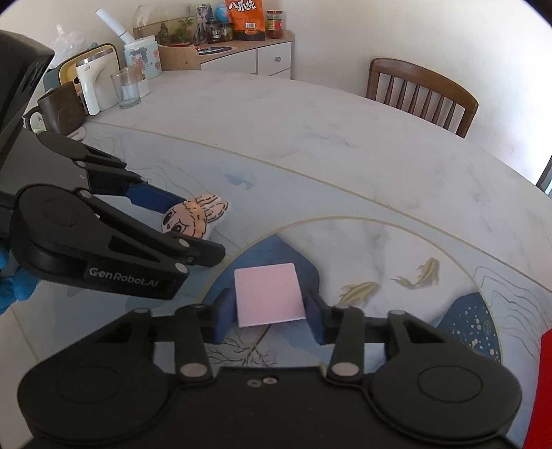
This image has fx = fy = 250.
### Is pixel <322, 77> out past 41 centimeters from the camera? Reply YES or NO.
YES

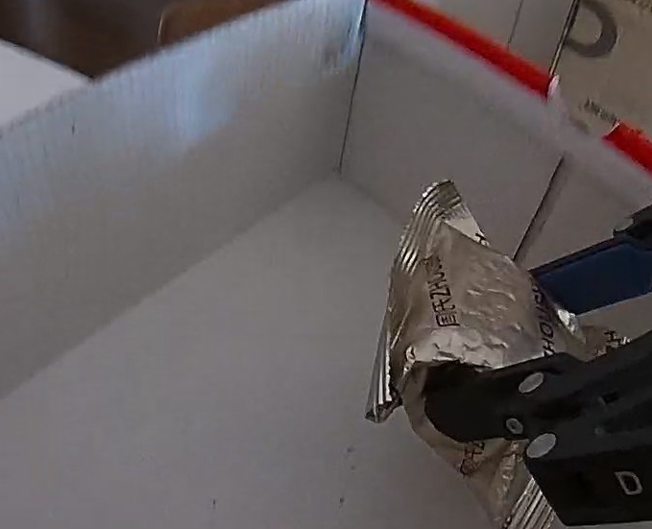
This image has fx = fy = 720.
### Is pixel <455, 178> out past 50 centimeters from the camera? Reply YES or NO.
NO

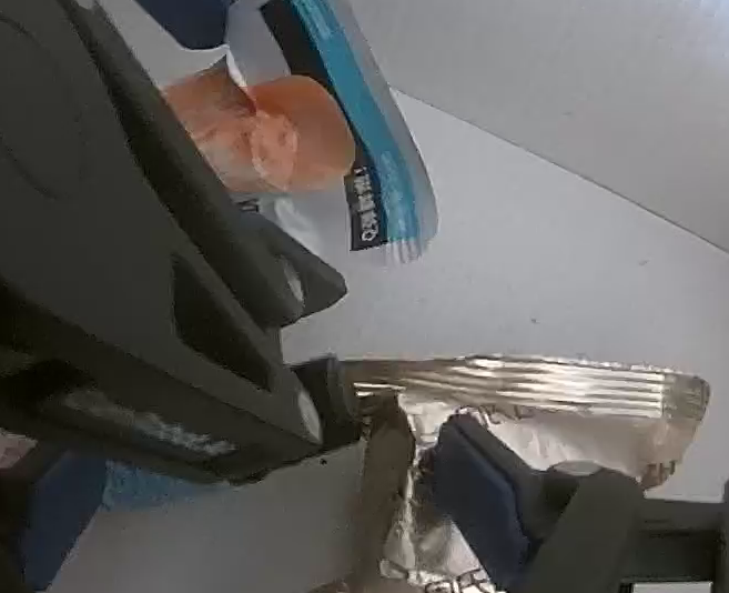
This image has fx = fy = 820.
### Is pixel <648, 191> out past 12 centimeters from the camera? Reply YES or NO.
YES

